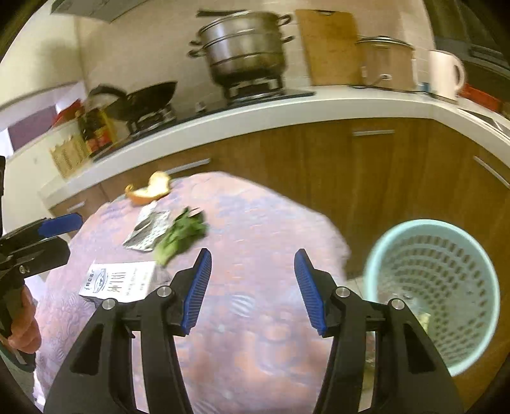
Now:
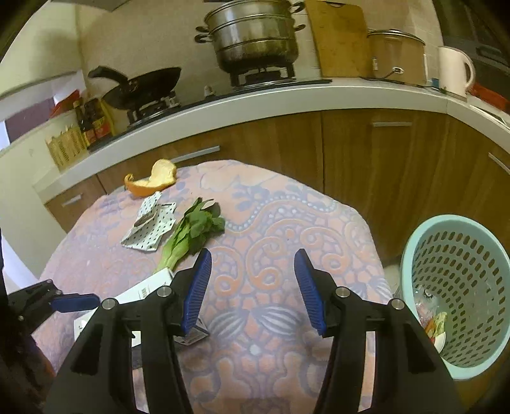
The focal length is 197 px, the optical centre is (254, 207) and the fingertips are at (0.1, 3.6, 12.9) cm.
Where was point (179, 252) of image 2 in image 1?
[169, 251]
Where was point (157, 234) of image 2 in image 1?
[153, 237]
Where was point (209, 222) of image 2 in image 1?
[192, 227]
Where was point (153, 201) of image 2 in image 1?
[150, 209]
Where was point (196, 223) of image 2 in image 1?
[182, 228]
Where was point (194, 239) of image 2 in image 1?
[180, 241]
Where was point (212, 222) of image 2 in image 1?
[195, 227]
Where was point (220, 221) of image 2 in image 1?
[202, 226]
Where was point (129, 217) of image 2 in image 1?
[130, 223]
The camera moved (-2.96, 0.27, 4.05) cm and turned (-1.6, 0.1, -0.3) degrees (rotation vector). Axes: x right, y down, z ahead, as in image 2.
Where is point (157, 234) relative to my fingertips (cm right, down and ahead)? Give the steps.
In image 1: (153, 237)
Lens distortion: too large to triangulate
Estimated depth ≈ 22.1 cm
Right of the camera ≈ -11.9 cm
Down from the camera ≈ 3.3 cm
Offset = (right, down, depth) − fingertips = (-11.9, 3.3, 22.1) − (0.1, 3.6, 12.9) = (-12.0, -0.3, 9.2) cm
If I closed now, would that point be between the fingertips? no
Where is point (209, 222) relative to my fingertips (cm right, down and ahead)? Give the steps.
In image 1: (192, 227)
Lens distortion: too large to triangulate
Estimated depth ≈ 20.5 cm
Right of the camera = (x − centre x) × depth / focal length = (209 − 254) × 20.5 / 197 = -4.7 cm
Down from the camera = (y − centre y) × depth / focal length = (222 − 207) × 20.5 / 197 = 1.6 cm
Offset = (right, down, depth) − fingertips = (-4.7, 1.6, 20.5) − (0.1, 3.6, 12.9) = (-4.8, -2.0, 7.6) cm
If I closed now, would that point be between the fingertips? no
